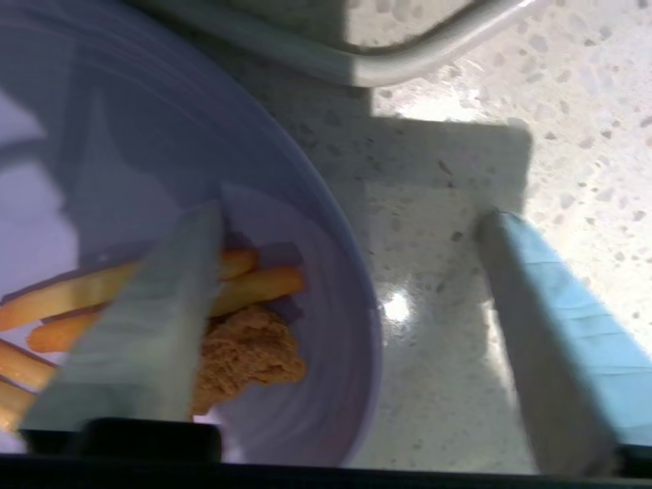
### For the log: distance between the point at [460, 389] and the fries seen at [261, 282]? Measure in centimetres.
Around 8.5 cm

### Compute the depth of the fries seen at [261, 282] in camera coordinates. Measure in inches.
Around 5.2 in

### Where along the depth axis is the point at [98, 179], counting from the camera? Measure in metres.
Around 0.122 m

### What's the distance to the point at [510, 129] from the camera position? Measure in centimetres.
Around 11.9 cm

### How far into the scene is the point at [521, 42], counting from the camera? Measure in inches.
Around 4.3 in

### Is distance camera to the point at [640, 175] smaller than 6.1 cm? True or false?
False

